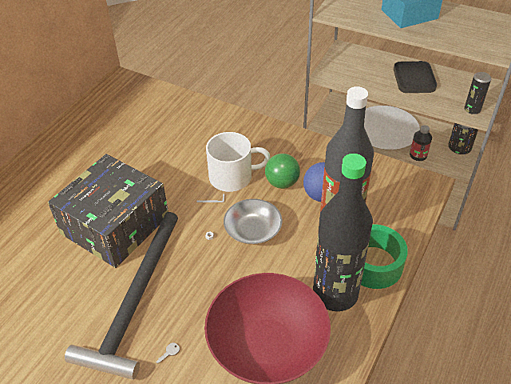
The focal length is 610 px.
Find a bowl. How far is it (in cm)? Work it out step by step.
Pixel: (252, 221)
Edge pixels: (223, 221), (281, 221)
Apparent size = 281 - 223 = 58 px
Actual size: about 10.3 cm
Distance = focal length * actual size / apparent size = 610 * 10.3 / 58 = 108.3 cm
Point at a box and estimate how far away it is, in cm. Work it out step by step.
Pixel: (109, 209)
Edge pixels: (74, 242), (145, 173)
Apparent size = sqrt((145 - 74)^2 + (242 - 173)^2) = 99 px
Actual size: about 17.2 cm
Distance = focal length * actual size / apparent size = 610 * 17.2 / 99 = 106.0 cm
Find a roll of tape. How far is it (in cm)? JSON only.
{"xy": [394, 249], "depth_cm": 104.4}
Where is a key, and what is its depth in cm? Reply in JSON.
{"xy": [169, 352], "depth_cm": 94.1}
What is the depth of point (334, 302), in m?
0.969
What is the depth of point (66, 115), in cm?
133.3
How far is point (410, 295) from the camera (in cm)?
208.7
